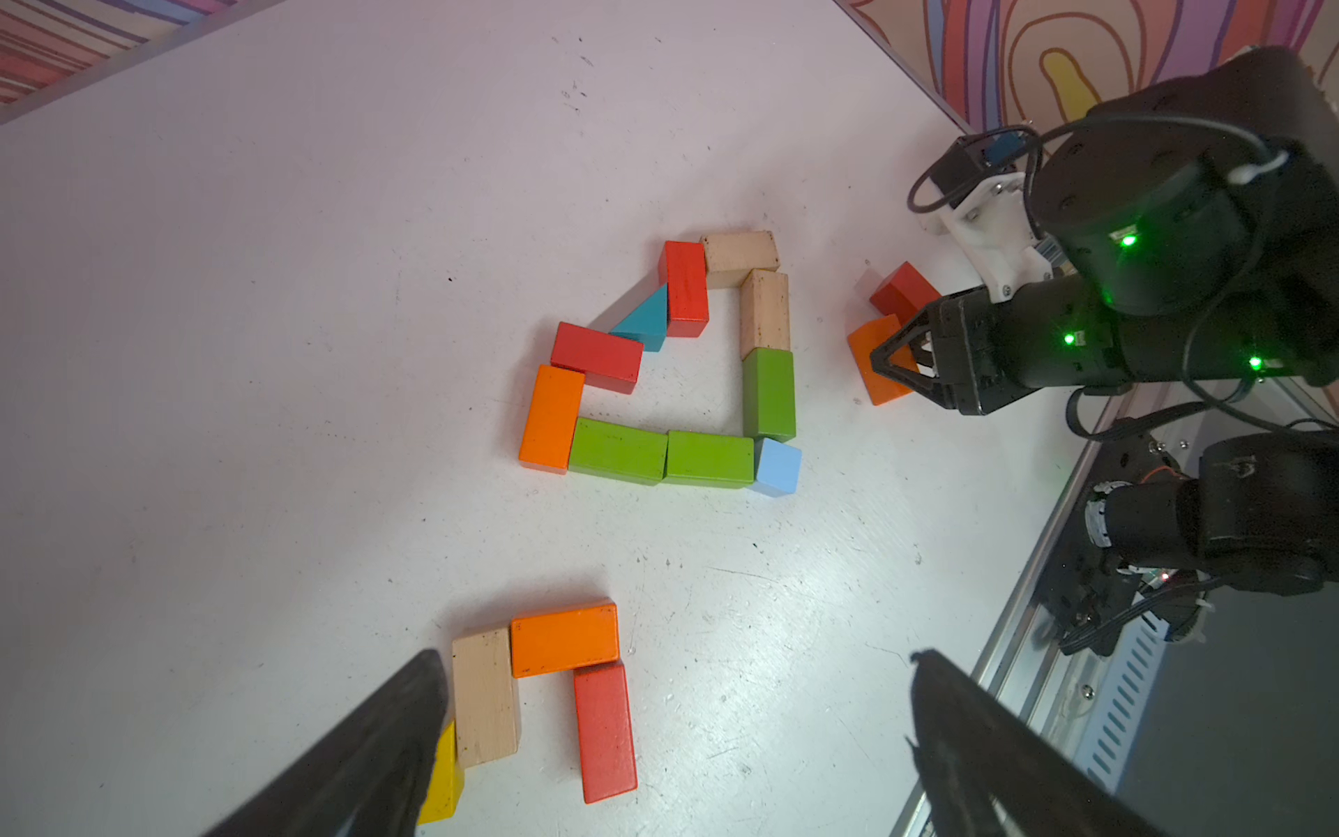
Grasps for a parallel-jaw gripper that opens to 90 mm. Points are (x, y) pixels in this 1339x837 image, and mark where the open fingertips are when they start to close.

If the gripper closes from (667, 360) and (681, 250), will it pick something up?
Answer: Yes

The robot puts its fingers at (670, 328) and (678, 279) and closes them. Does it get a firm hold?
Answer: No

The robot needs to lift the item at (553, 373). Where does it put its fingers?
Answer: [[546, 334], [670, 354]]

